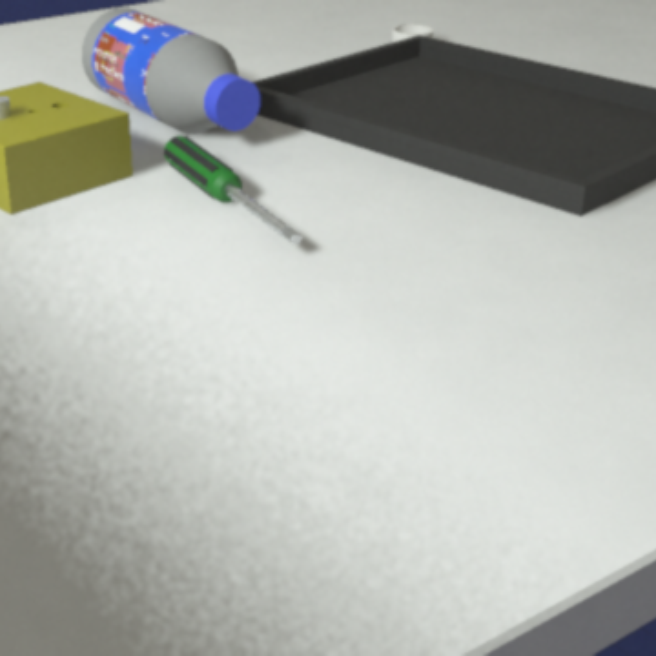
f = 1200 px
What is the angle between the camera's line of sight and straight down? About 62 degrees.
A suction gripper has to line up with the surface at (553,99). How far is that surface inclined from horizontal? About 1 degree.
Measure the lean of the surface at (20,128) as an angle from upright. About 90 degrees.
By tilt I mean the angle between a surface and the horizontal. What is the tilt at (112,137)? About 90 degrees.
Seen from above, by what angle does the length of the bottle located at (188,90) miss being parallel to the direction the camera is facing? About 37 degrees.
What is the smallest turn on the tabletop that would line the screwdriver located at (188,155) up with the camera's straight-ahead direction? About 30 degrees.
